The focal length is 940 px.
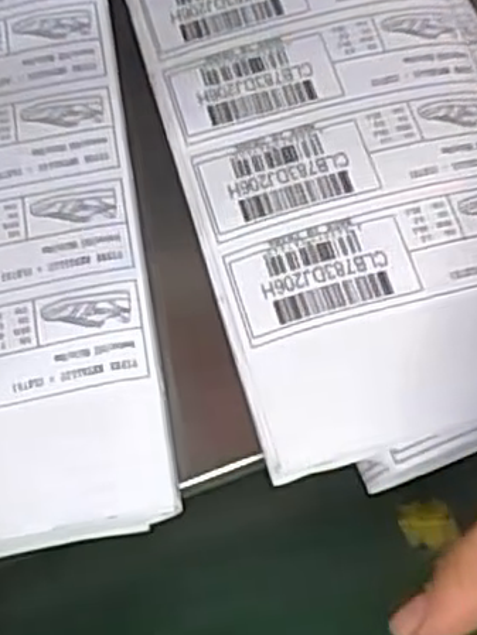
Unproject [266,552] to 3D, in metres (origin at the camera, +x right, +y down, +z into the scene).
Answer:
(0.011, 0.087, 0.346)

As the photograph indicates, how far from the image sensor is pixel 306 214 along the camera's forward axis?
315mm

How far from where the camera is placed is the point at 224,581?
0.344 meters

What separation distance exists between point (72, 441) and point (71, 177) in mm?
97

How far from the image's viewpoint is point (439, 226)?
31.5cm

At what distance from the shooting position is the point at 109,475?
296mm

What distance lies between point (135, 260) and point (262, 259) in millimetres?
45

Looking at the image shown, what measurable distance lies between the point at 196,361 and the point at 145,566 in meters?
0.079

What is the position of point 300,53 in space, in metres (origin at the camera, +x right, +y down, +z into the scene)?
(0.023, -0.096, 0.343)

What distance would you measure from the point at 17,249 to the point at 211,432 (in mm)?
94

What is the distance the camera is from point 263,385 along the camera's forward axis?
29.2cm

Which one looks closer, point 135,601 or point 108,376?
point 108,376

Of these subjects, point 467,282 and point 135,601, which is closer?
point 467,282

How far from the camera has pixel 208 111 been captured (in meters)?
0.336

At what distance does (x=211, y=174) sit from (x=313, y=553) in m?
0.142

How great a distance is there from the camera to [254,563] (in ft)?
1.132

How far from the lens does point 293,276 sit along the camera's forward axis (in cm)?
30.7

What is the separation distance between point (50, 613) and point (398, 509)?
133mm

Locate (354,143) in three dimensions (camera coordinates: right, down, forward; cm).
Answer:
(4.1, -6.1, 32.6)

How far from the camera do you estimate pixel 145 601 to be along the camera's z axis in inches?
13.54

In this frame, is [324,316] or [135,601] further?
[135,601]
